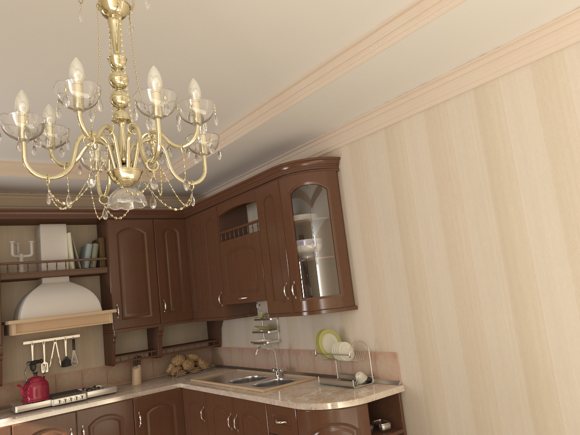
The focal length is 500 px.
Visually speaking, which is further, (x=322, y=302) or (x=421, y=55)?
(x=322, y=302)

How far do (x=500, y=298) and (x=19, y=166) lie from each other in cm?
330

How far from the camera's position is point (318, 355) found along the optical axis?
3.58 m

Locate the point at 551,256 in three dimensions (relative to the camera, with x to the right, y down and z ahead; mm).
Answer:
(1189, 179, 2285)

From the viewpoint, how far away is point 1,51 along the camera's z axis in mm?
2144

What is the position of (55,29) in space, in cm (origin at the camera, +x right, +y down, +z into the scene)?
(-95, -76, 203)

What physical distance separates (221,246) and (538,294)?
8.09 feet

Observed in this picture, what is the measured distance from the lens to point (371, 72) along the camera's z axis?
2.55 metres

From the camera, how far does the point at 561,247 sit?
7.38ft

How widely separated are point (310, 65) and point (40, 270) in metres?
2.79

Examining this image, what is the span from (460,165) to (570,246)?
69 cm

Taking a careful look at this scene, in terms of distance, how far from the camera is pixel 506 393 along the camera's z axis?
2458 mm

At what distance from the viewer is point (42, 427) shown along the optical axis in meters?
3.41

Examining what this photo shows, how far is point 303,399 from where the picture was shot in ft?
9.52

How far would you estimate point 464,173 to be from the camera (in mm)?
2642

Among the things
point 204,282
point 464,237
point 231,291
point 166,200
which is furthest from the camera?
point 166,200

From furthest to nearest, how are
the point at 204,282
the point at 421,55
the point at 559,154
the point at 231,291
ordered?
the point at 204,282 > the point at 231,291 > the point at 421,55 > the point at 559,154

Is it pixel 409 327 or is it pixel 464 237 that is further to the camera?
pixel 409 327

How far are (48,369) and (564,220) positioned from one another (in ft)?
12.6

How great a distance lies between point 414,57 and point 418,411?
1.95 m

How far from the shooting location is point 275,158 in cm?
393

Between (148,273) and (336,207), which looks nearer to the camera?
(336,207)

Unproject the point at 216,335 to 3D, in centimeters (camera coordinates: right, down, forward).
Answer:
(-70, 112, 476)
